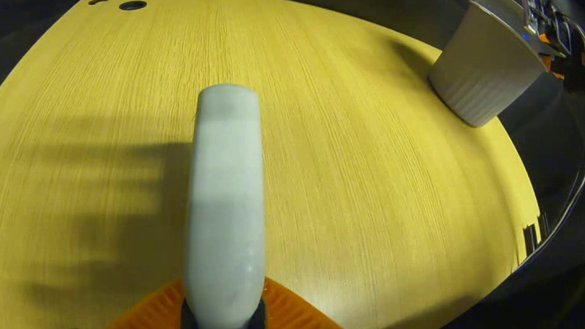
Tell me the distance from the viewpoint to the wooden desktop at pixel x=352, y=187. The camera is 11.1 in from the wooden desktop at pixel x=352, y=187.
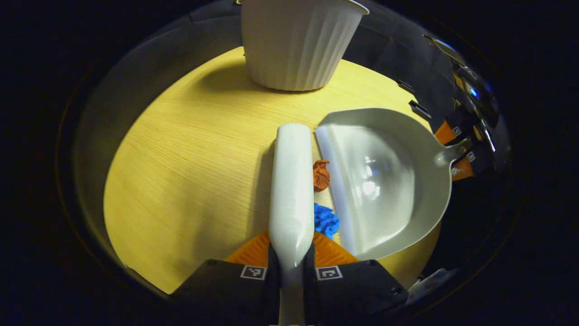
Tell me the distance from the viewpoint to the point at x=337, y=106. The camera is 8.5 in from the point at x=337, y=106.
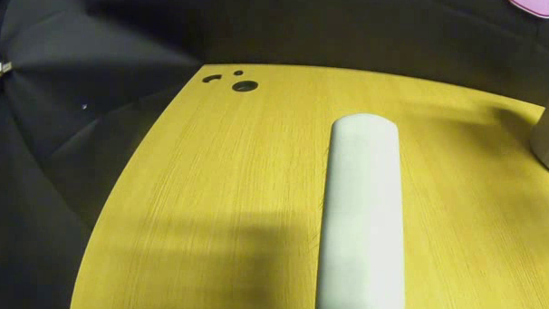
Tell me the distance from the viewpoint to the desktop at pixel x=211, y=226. The camera is 13.2 in from the desktop at pixel x=211, y=226.
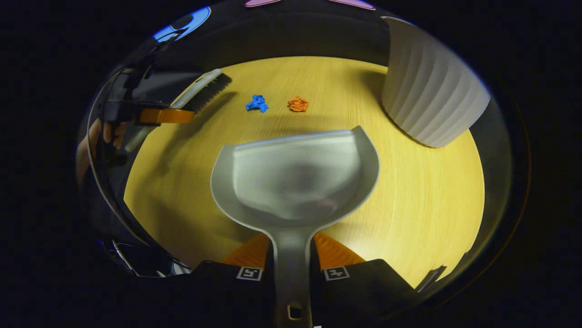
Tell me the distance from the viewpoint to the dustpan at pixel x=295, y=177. The camera is 6.5 in from the dustpan at pixel x=295, y=177.
